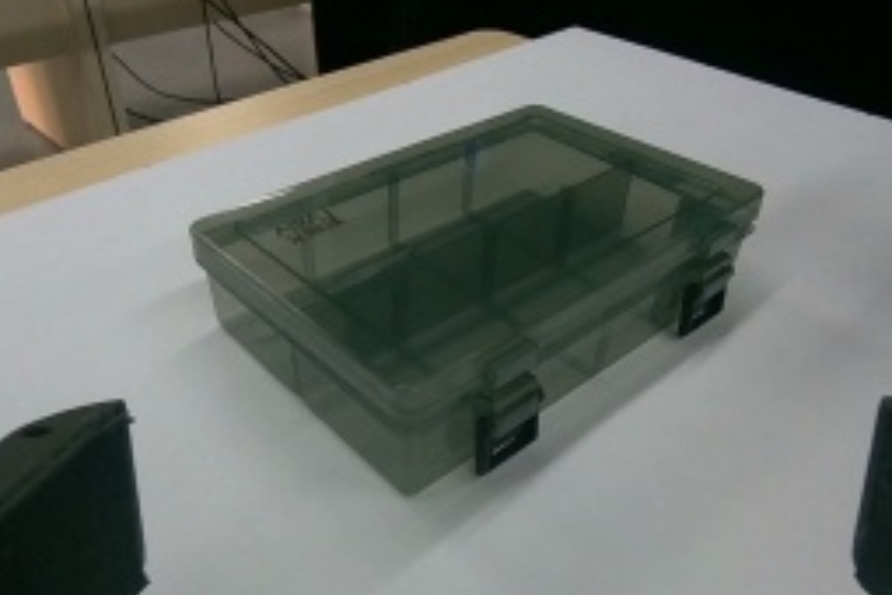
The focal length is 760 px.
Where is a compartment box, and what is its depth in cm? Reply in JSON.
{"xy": [439, 281], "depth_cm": 30.5}
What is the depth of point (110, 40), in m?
1.595
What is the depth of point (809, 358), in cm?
31.6
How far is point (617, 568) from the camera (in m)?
0.235
